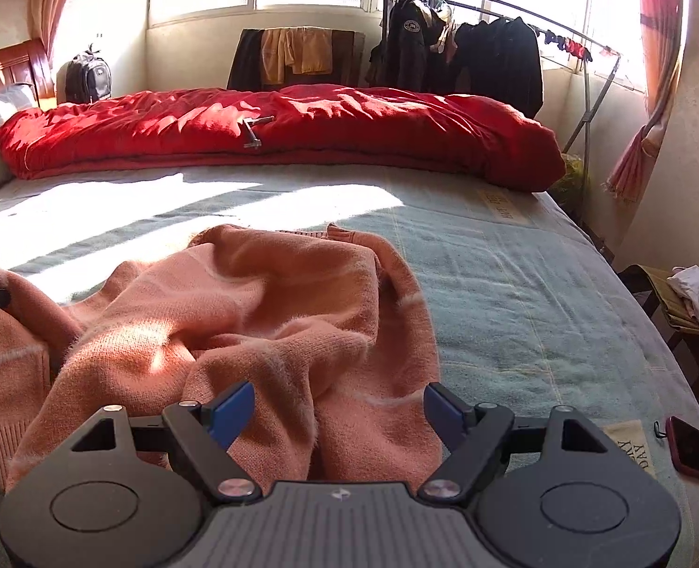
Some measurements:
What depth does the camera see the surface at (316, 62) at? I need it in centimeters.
Maybe 149.2 cm.
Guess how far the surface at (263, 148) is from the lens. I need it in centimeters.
About 73.4 cm from the camera.
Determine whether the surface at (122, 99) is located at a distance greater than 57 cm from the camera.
yes
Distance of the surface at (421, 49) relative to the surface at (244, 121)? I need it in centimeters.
About 93.4 cm, straight-line.
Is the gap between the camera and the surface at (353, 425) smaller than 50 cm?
yes
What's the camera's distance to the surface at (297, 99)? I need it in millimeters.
Roughly 852 mm.
